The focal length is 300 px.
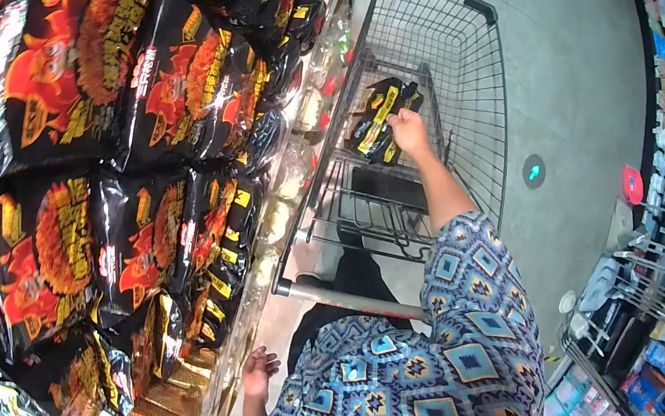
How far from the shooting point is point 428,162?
1.748ft

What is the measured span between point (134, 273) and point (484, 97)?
0.82 m

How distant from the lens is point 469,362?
0.20 metres

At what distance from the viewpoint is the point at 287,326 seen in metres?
1.51

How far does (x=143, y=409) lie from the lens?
35.0 centimetres

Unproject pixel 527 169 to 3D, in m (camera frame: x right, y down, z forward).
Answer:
(1.023, -0.194, 1.323)

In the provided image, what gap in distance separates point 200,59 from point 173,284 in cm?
32.2

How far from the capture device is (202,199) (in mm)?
382

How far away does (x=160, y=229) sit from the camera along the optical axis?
0.32 metres

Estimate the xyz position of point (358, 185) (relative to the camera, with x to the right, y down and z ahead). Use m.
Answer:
(0.075, -0.063, 0.856)

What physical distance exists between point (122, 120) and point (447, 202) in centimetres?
47.0

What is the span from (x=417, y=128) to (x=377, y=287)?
0.46 m

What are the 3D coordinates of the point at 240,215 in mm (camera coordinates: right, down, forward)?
(-155, 13, 495)

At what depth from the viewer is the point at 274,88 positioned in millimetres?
463

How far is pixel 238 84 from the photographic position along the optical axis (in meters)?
0.36

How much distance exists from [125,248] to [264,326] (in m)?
1.34

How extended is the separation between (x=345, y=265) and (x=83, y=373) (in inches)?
31.64

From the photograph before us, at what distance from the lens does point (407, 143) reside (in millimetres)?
574
